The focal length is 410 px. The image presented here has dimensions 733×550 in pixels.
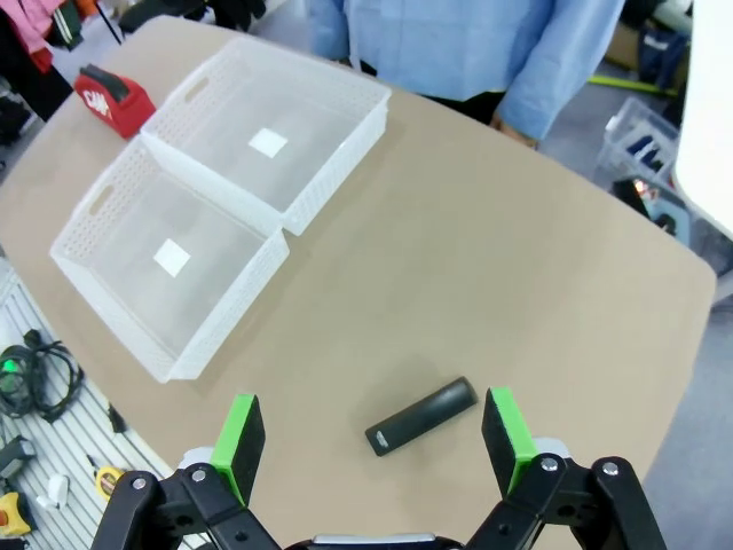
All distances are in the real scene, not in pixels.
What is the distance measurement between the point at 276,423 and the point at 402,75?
53.4 centimetres

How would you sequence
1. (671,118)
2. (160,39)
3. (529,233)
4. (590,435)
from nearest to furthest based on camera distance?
1. (590,435)
2. (529,233)
3. (160,39)
4. (671,118)

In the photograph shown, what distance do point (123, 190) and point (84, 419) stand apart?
41.2cm

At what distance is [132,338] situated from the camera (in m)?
0.425

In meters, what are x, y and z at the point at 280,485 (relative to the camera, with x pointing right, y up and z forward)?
(-0.095, -0.219, 0.412)

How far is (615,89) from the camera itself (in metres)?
1.664

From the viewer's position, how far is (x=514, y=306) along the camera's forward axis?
0.449 meters

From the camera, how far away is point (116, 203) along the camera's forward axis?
1.701ft

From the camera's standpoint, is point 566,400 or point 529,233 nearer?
point 566,400

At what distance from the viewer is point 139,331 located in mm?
462

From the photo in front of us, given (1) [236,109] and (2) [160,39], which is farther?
(2) [160,39]

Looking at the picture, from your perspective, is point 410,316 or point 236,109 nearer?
point 410,316

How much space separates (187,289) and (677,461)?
63.91 inches

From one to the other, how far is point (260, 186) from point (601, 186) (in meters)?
1.476

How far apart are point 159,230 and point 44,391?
450 millimetres

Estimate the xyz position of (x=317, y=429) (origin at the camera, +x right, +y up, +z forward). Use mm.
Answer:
(-53, -156, 429)

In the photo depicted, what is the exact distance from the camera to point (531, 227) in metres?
0.477

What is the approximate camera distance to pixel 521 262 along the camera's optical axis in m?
0.465

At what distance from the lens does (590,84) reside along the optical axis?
5.525 feet

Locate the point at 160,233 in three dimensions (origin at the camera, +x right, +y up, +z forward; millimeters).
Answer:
(-286, 70, 527)

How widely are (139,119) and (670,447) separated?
179.9cm

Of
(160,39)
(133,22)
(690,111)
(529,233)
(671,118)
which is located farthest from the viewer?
(133,22)

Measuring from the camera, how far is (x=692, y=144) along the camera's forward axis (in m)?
0.506
